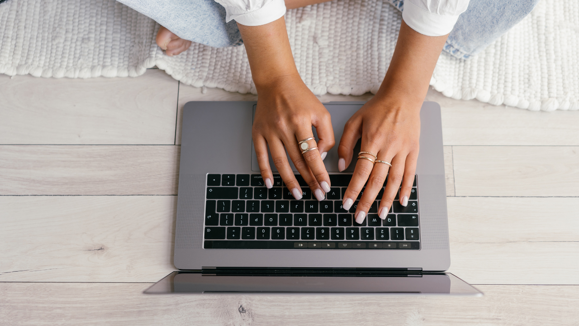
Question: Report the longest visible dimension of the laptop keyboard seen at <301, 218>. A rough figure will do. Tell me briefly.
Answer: Roughly 0.28 m at its longest.

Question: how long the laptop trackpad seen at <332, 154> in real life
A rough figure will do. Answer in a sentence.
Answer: I'd guess 0.18 m.

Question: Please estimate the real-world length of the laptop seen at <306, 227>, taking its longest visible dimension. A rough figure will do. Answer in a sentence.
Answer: I'd put the laptop seen at <306, 227> at 0.35 m.

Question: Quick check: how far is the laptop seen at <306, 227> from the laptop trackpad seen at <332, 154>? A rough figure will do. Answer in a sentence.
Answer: My estimate is 0.10 m.

